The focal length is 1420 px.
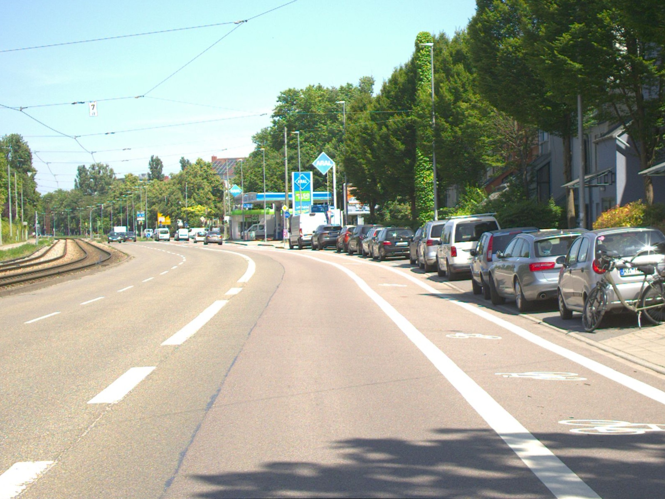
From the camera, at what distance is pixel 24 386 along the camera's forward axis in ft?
45.1

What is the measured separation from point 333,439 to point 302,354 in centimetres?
652

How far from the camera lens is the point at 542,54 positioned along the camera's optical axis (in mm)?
41059

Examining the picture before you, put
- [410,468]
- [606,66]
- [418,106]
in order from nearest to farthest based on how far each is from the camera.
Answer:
[410,468] < [606,66] < [418,106]

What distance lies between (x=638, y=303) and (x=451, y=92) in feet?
160

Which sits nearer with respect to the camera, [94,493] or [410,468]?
[94,493]

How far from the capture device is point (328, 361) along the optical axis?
1592cm

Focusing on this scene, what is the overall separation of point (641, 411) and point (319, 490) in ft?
15.5

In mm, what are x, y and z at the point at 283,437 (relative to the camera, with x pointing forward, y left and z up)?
(10200, 354, -1333)

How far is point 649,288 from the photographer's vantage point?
70.3ft

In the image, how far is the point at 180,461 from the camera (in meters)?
9.21

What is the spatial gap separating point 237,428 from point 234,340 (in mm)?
7818

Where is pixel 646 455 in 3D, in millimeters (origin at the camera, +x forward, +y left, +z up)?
(9724, -2144, -1391)

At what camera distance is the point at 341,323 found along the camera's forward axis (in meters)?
22.2

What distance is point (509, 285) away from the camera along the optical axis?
29360 millimetres

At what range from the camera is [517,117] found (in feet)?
191

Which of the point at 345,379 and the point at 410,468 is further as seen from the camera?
the point at 345,379

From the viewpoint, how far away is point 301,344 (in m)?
17.9

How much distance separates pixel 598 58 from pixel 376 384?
26117 mm

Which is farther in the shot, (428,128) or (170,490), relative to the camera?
(428,128)

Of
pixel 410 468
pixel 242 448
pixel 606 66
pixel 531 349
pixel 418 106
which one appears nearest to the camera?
pixel 410 468

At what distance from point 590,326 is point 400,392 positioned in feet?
32.3

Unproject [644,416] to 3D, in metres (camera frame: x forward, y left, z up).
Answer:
(11.76, -2.57, -1.37)
